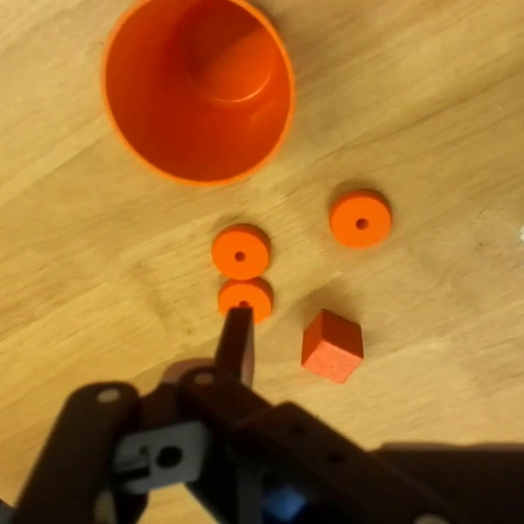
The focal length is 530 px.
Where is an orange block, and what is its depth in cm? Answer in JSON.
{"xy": [331, 348], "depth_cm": 33.7}
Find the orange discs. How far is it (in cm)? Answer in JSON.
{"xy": [361, 219], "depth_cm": 32.3}
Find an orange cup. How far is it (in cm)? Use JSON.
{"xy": [199, 94], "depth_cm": 28.6}
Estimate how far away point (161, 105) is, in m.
0.253
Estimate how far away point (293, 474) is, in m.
0.083
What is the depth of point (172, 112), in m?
0.261
